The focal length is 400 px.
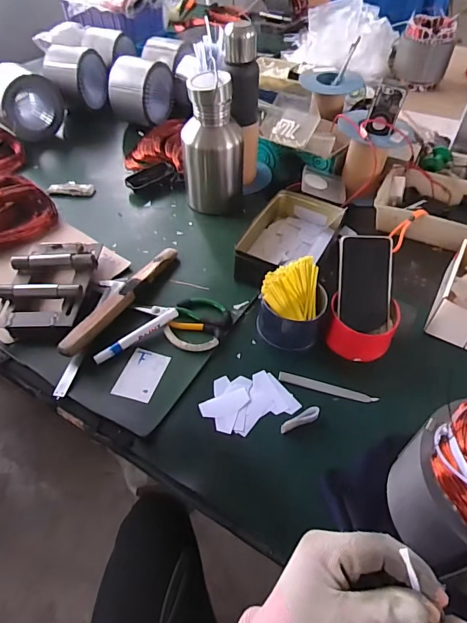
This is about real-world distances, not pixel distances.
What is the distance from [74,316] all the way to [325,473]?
0.441 m

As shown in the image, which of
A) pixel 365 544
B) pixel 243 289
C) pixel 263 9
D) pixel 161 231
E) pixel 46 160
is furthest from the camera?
pixel 263 9

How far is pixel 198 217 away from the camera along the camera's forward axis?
2.835 ft

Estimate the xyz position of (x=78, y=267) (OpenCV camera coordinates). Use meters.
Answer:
(-0.268, -0.077, 0.698)

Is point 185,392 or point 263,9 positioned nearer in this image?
point 185,392

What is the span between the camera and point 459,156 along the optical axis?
92.5 centimetres

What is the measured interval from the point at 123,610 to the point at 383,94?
0.990m

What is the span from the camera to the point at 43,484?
1.203 m

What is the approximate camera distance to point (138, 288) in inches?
26.81

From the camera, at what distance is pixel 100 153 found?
1.023 meters

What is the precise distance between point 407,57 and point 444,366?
1.147m

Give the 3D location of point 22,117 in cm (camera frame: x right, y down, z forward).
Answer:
(-53.2, -48.9, 101.6)

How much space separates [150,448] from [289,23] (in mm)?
1742

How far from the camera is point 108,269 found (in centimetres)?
74.4

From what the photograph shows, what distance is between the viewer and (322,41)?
1.267 meters

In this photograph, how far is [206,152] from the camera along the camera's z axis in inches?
30.54

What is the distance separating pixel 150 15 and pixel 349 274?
4.073 feet

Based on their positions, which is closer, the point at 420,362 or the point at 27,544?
the point at 420,362

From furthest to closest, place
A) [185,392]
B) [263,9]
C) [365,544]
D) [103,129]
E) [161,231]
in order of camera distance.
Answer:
1. [263,9]
2. [103,129]
3. [161,231]
4. [185,392]
5. [365,544]

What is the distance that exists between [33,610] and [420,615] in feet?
3.852

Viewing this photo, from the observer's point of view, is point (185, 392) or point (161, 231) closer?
point (185, 392)

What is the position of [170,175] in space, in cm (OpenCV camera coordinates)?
(-14.6, -31.3, 92.7)

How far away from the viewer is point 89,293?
68.3cm
